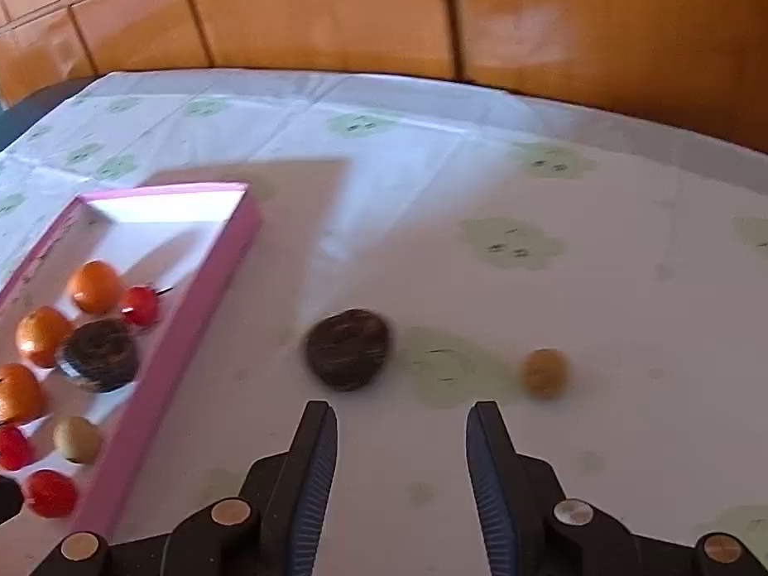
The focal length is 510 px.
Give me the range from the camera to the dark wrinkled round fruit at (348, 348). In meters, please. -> 0.241 meters
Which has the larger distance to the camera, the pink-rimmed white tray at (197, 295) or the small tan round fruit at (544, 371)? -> The pink-rimmed white tray
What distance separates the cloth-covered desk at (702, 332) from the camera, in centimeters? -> 24.4 centimeters
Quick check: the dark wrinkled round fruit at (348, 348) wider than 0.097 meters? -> Nope
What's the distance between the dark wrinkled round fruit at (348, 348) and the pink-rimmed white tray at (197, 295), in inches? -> 4.0 inches
